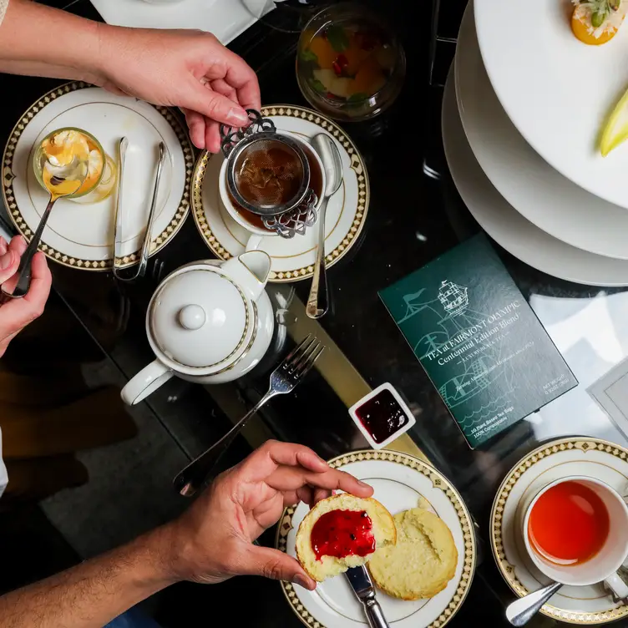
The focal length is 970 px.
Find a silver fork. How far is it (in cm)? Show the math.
Position in the image: (276, 387)
Endpoints: (178, 491), (318, 341)
Size in pixels = sqrt((318 - 178)**2 + (491 - 341)**2) = 205 px
Real size ~ 17.3 cm
Depth = focal length * real size / size in pixels = 970 * 17.3 / 205 = 81.9 cm
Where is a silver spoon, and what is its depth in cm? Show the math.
Position in the image: (329, 191)
Endpoints: (316, 316), (329, 136)
Size in pixels = sqrt((329 - 316)**2 + (316 - 136)**2) = 180 px
Real size ~ 14.7 cm
Depth = focal length * real size / size in pixels = 970 * 14.7 / 180 = 79.2 cm
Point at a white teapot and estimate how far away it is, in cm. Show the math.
Position in the image: (207, 324)
Endpoints: (125, 402), (269, 262)
Size in pixels = sqrt((269 - 125)**2 + (402 - 262)**2) = 201 px
Real size ~ 15.4 cm
Depth = focal length * real size / size in pixels = 970 * 15.4 / 201 = 74.3 cm
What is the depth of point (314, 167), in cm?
77.7
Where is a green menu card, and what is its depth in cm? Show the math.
Position in the image: (478, 340)
Endpoints: (429, 263), (526, 415)
Size in pixels = sqrt((526 - 429)**2 + (415 - 263)**2) = 180 px
Real size ~ 14.9 cm
Depth = focal length * real size / size in pixels = 970 * 14.9 / 180 = 80.3 cm
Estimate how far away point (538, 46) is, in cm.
61.1
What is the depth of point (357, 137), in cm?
82.2
